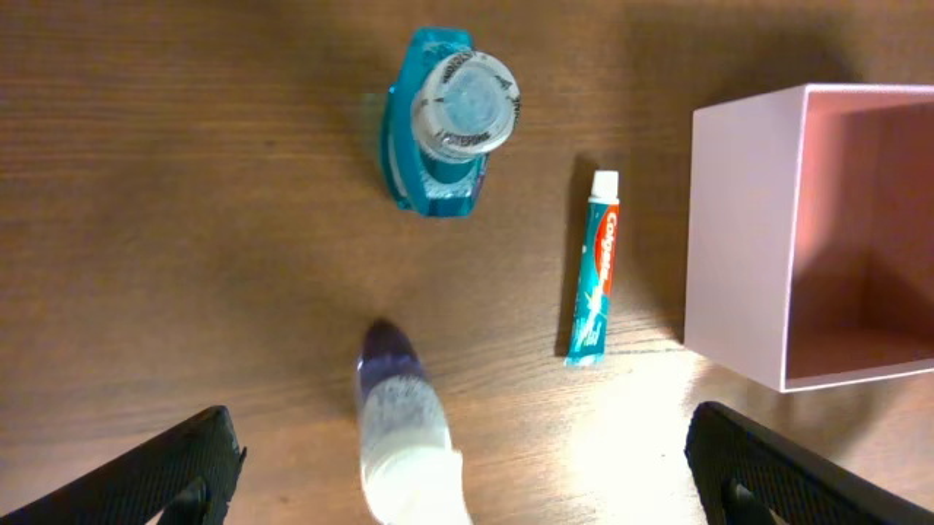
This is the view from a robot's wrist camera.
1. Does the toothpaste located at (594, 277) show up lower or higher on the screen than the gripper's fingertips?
Higher.
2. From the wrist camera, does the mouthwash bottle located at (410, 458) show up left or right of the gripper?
left
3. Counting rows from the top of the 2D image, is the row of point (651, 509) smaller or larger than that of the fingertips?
Larger.
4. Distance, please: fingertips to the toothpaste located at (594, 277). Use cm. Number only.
26.3
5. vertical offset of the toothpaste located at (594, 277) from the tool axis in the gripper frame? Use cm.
down: 8.7
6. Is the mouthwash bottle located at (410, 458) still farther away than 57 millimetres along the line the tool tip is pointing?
Yes.
